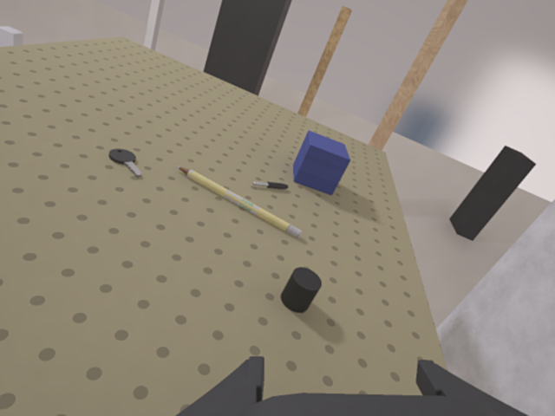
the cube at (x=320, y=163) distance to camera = 0.419 metres
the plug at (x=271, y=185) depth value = 0.393 metres
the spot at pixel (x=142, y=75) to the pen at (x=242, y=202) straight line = 0.328 metres
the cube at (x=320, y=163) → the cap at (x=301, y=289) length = 0.207 metres
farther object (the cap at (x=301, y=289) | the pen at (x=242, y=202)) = the pen
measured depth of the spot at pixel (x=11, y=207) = 0.239 metres
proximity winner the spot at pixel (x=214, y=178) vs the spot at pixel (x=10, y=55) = the spot at pixel (x=214, y=178)
